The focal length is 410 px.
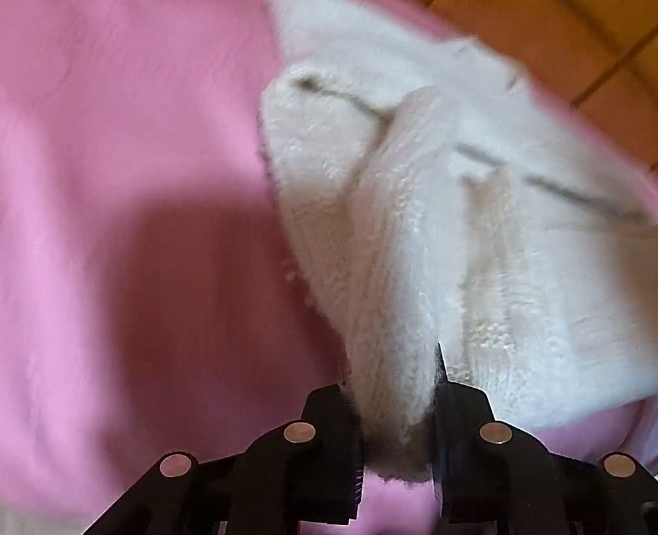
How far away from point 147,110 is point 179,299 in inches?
3.96

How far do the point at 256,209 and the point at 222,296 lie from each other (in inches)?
1.83

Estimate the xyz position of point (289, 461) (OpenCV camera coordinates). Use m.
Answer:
(-0.009, 0.038, 0.073)

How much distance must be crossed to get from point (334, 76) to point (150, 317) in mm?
178

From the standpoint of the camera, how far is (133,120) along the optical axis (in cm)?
17.0

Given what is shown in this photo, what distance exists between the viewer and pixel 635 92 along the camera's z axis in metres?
0.586

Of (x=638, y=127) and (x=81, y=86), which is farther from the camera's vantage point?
(x=638, y=127)

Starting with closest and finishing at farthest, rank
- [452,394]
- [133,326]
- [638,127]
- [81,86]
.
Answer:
[452,394] → [133,326] → [81,86] → [638,127]

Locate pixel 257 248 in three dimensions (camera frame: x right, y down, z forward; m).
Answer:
(-0.030, -0.008, 0.169)

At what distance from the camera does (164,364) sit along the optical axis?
12.8cm

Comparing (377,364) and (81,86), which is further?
(81,86)

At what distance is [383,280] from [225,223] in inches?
3.15

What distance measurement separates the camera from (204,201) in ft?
0.555

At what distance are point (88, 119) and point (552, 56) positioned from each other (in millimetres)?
695

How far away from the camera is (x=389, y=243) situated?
5.03 inches

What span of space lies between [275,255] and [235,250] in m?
0.017

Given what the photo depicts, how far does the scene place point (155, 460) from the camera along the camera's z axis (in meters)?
0.110

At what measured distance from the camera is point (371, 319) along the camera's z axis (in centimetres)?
11.6

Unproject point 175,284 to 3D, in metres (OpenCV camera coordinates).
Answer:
(-0.058, 0.007, 0.145)

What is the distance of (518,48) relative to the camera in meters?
0.551

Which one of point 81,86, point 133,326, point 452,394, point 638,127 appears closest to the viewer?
point 452,394

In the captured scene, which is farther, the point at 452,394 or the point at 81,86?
the point at 81,86

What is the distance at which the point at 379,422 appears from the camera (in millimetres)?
99
